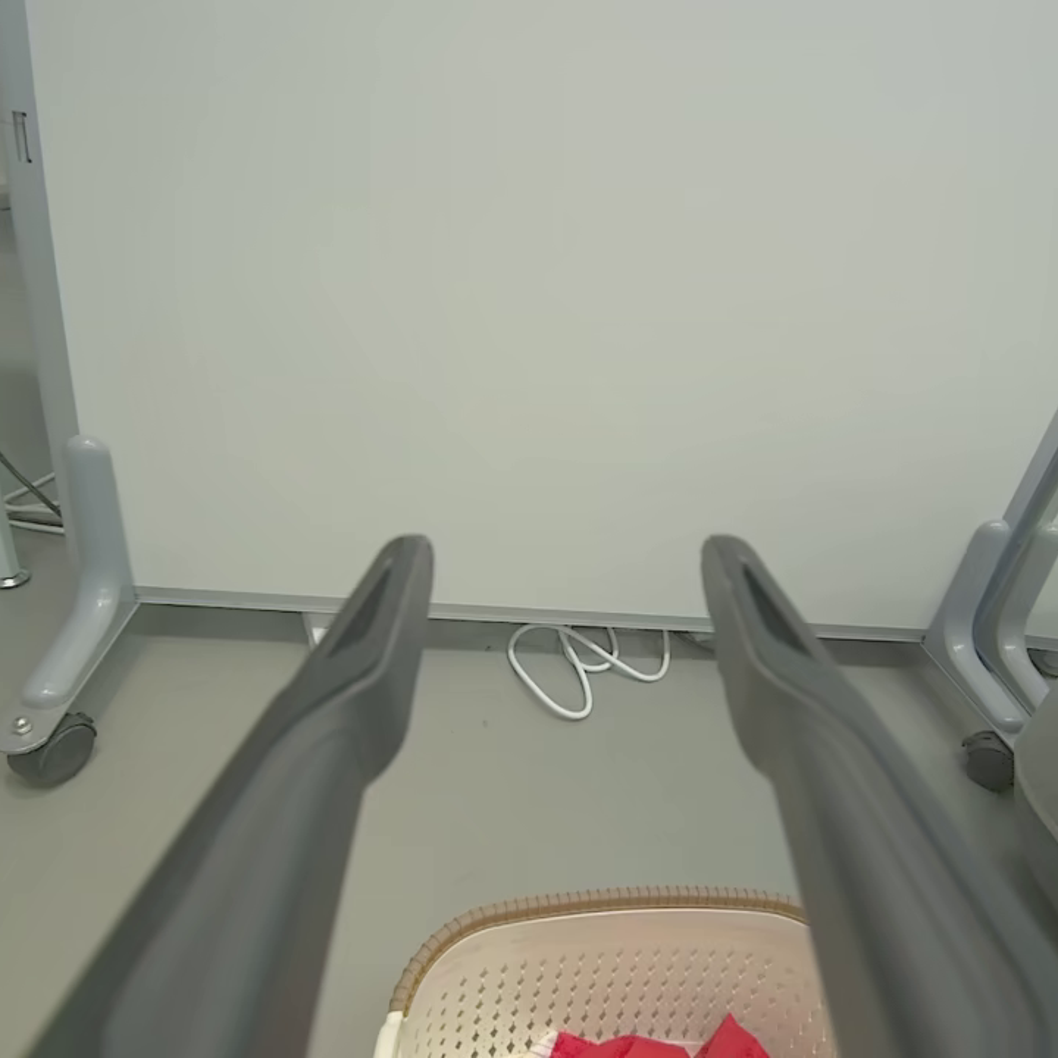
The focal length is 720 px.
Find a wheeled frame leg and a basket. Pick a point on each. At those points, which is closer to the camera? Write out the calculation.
Wheeled frame leg: at (38, 732), depth ≈ 58.0 cm
Basket: at (600, 964), depth ≈ 45.6 cm
Comparison: 45.6 < 58.0
Closer to the camera: basket
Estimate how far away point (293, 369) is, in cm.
63.7
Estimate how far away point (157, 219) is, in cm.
56.5
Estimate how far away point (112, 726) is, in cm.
67.0
